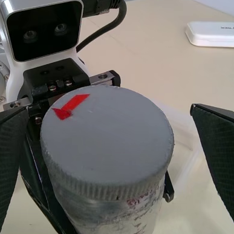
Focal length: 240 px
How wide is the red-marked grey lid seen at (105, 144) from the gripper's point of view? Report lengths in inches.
1.9 inches
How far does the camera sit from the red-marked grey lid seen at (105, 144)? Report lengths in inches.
3.2 inches
